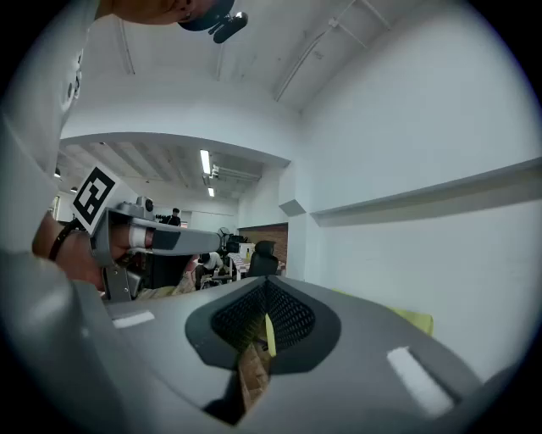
farthest of point (233,231) and point (288,139) ... point (233,231)
estimated 3D distance, point (308,237) to point (344,243) ... 0.38 metres
point (344,243)/point (360,283) closer to camera ... point (360,283)
